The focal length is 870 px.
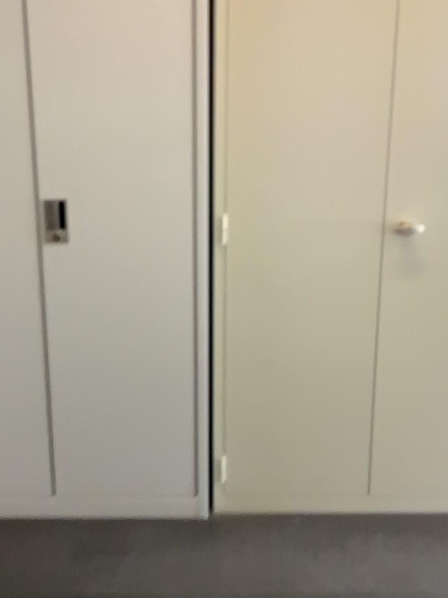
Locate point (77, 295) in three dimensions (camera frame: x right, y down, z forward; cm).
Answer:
(-44, -1, 262)

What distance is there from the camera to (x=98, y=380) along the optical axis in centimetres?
271

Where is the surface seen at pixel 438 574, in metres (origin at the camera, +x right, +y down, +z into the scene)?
(0.61, 0.79, 2.57)

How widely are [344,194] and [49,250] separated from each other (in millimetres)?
890

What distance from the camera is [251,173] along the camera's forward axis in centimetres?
255

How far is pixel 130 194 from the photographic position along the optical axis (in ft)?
8.30

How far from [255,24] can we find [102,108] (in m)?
0.49

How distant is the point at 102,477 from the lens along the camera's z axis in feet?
9.26

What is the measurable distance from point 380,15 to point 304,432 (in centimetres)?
129

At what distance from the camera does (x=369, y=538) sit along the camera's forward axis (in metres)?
2.75

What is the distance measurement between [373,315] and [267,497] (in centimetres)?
70

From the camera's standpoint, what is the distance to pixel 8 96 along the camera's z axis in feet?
7.98

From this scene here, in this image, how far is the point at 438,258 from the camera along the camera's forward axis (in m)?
2.66

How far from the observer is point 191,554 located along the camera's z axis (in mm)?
2651

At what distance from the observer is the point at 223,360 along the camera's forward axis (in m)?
2.73

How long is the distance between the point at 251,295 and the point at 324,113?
583mm

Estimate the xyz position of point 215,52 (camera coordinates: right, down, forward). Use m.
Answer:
(-0.02, -0.69, 2.44)
